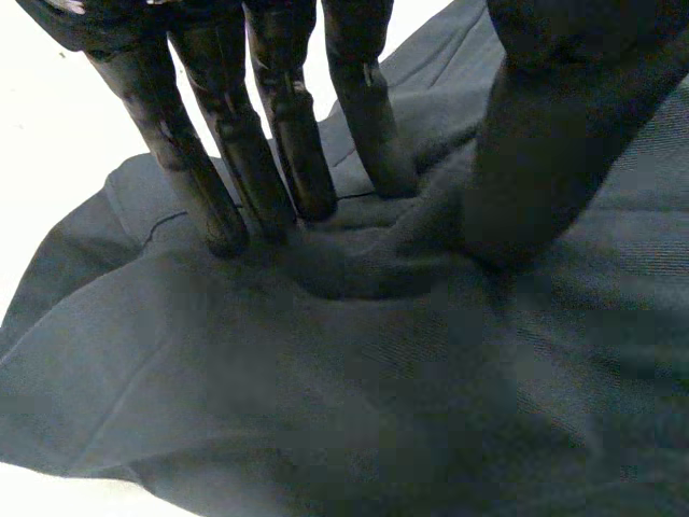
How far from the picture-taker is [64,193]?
0.47 meters

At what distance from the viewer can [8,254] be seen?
43.4 centimetres

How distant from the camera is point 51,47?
45.0 centimetres

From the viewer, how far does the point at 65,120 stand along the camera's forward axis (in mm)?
462

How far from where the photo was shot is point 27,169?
17.34 inches

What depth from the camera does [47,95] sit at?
449mm

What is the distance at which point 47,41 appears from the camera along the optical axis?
44.8cm
